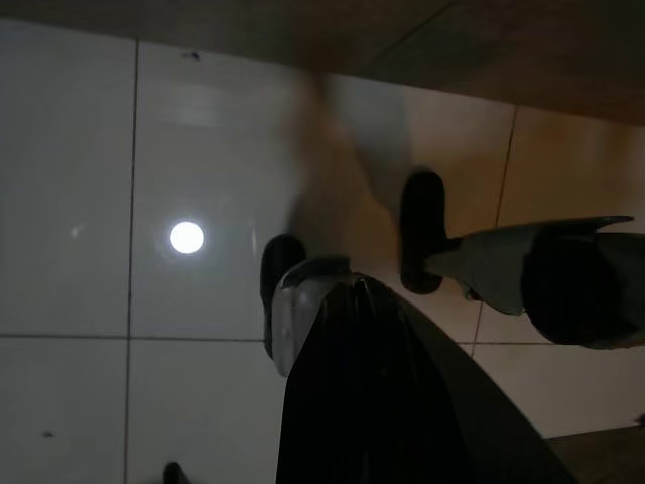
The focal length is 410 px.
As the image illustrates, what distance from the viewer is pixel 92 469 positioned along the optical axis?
579mm

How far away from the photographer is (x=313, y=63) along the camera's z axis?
52.9cm

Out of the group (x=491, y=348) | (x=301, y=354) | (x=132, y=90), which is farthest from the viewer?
(x=491, y=348)

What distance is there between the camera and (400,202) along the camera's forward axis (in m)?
0.627

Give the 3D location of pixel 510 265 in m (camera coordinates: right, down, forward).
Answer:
(0.165, 0.026, 0.373)

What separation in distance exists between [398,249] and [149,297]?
367 mm

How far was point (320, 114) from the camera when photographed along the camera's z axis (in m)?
0.573

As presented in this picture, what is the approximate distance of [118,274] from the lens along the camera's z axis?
1.804ft

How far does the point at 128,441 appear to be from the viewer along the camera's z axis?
0.586 m

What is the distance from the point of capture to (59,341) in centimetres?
54.5

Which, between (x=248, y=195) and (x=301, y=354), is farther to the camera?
(x=248, y=195)

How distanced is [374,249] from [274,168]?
0.626 ft

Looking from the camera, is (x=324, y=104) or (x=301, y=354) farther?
(x=324, y=104)

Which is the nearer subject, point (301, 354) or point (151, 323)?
point (301, 354)

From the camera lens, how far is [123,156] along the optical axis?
535mm

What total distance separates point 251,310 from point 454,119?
411mm

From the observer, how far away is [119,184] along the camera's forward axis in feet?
1.766

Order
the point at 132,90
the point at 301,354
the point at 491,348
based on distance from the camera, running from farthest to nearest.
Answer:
1. the point at 491,348
2. the point at 132,90
3. the point at 301,354

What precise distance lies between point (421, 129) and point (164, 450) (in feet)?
1.993

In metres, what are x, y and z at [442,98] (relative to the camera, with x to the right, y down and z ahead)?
(0.168, -0.203, 0.605)

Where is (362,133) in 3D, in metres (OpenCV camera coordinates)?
(0.048, -0.147, 0.587)

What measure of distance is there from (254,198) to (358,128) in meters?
0.176

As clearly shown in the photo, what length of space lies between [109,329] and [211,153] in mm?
278
